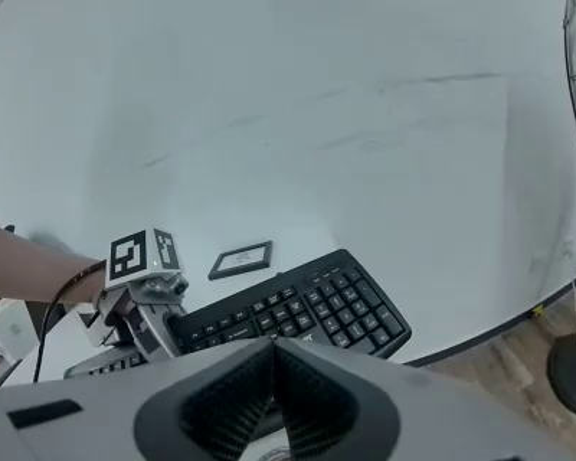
the point at (366,58) distance from viewpoint	42.2 cm
distance from the point at (389,128) to the point at (261,222)	39.6 cm
est. distance the point at (314,121) to the point at (366,58)	20.0 cm
